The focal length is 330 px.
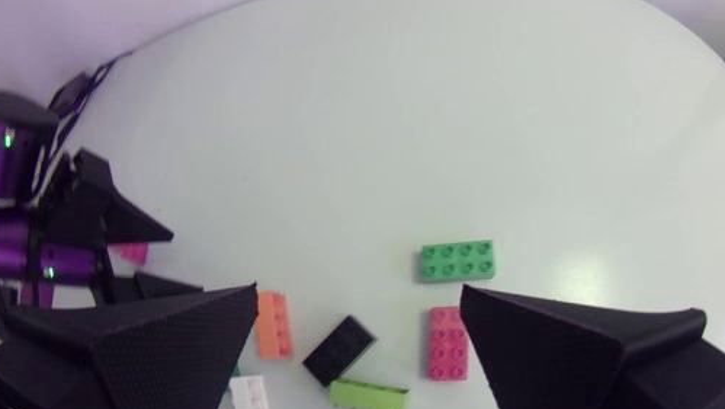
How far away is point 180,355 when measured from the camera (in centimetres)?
6.3

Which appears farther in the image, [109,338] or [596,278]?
[596,278]

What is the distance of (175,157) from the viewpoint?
44.2cm

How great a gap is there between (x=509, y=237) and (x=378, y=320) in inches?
5.60

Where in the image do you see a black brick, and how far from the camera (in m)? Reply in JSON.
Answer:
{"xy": [345, 348], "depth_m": 0.263}

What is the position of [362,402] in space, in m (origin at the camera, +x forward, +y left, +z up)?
(0.229, 0.000, -0.156)

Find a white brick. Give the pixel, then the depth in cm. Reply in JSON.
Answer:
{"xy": [250, 403], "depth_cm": 24.9}

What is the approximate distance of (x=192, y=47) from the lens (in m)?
0.58

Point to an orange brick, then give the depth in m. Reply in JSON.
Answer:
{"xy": [275, 325], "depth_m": 0.277}

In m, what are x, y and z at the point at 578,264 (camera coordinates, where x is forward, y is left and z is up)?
(0.257, -0.201, -0.055)

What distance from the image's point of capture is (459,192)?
314 mm

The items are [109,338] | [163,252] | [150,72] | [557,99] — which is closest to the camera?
[109,338]

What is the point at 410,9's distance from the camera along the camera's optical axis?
44.9 cm

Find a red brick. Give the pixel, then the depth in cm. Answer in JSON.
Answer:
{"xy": [448, 344], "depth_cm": 24.4}

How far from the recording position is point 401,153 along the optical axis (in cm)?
34.8

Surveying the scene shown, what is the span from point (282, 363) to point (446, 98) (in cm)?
33.6

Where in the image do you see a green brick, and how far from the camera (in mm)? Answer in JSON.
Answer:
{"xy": [459, 261], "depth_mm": 270}

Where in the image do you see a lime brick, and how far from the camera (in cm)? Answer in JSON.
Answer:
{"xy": [368, 395], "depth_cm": 23.1}

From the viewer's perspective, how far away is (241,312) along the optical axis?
0.10 metres

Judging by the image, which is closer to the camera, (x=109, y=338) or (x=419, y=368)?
(x=109, y=338)

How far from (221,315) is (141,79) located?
76.5 centimetres

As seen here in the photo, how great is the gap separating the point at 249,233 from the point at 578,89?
430 millimetres

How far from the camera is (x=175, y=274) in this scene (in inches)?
14.13
